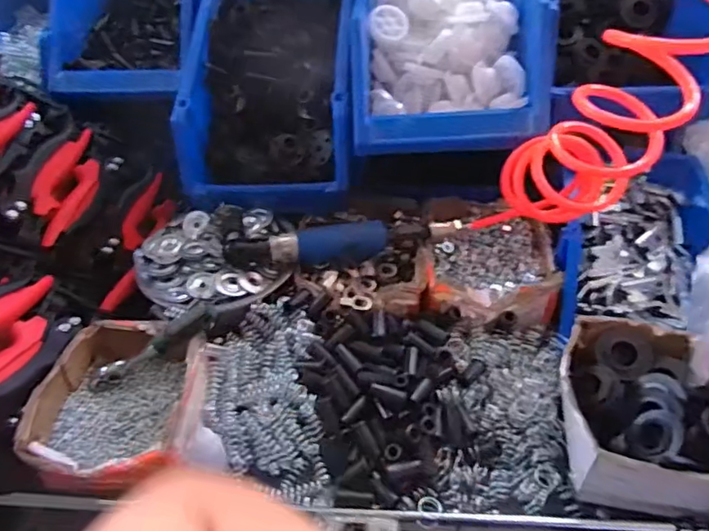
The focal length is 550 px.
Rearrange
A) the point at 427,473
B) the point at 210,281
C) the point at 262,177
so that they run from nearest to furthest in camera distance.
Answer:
1. the point at 427,473
2. the point at 210,281
3. the point at 262,177

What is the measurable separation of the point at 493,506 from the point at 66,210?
53.5 centimetres

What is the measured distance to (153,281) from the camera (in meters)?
0.570

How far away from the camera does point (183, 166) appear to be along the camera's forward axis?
1.995 ft

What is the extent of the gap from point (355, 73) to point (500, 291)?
26.8 cm

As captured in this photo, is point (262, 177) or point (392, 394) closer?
point (392, 394)

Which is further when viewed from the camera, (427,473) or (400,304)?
(400,304)

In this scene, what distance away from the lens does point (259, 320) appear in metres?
0.563

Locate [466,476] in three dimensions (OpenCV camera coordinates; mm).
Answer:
(93, 178, 473)

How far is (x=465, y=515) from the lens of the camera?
0.450 metres

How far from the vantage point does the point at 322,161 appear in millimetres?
644

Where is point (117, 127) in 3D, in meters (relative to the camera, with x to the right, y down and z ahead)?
(-0.343, -0.199, 0.770)

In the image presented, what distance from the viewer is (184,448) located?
45.6cm

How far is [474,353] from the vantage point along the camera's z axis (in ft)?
1.788

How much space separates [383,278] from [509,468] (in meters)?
0.225

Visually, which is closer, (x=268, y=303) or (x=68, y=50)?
(x=268, y=303)

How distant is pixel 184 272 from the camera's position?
1.907ft

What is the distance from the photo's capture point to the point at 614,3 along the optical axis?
0.716m

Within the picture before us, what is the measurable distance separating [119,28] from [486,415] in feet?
2.320

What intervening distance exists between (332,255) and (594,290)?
0.867ft

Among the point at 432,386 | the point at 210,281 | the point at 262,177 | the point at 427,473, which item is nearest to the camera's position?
the point at 427,473

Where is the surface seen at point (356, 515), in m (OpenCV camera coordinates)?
(0.001, 0.203, 0.449)

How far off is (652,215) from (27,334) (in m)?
0.647
